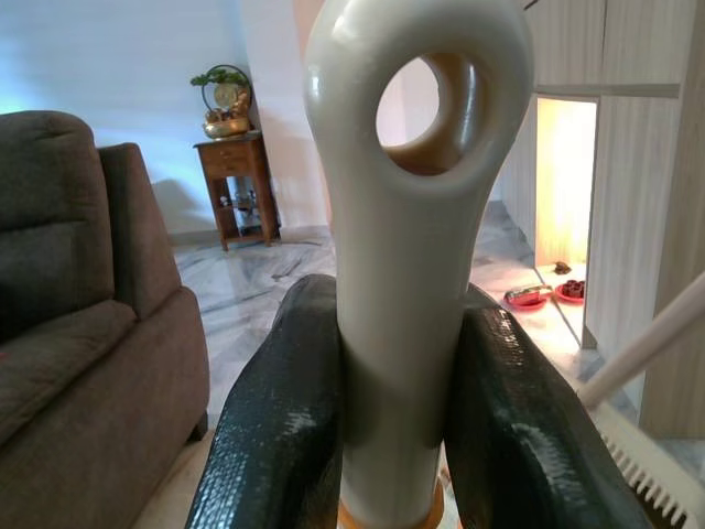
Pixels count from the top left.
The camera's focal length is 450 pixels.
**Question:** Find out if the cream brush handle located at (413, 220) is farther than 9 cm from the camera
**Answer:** no

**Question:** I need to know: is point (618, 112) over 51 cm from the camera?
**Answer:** yes

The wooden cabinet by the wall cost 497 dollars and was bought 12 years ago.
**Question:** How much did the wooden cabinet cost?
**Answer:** 497 dollars

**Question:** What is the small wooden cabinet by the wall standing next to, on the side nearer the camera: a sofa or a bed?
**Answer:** a sofa

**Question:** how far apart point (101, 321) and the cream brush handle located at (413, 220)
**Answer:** Point (101, 321) and the cream brush handle located at (413, 220) sit about 96.5 cm from each other.

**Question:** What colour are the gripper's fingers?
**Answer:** black

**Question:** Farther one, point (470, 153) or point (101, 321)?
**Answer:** As for point (470, 153) and point (101, 321), the farther away is point (101, 321).

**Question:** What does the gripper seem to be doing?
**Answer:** It is holding up a cream handle with a hole in its end.

